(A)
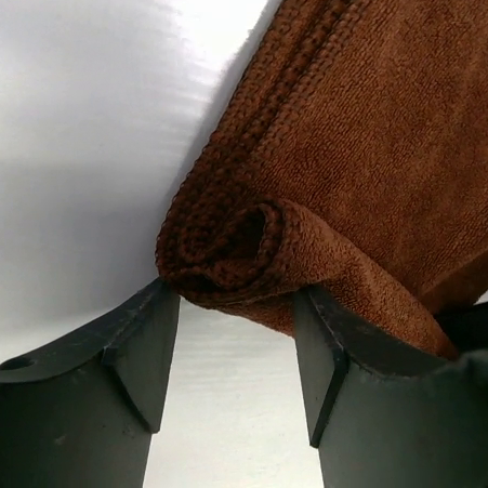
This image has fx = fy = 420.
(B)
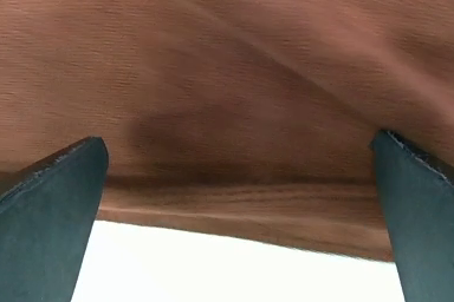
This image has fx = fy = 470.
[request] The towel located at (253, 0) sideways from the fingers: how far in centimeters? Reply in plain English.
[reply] 0.5 centimetres to the right to line up with the towel located at (253, 0).
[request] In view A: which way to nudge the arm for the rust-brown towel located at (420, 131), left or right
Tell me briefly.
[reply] My answer: right.
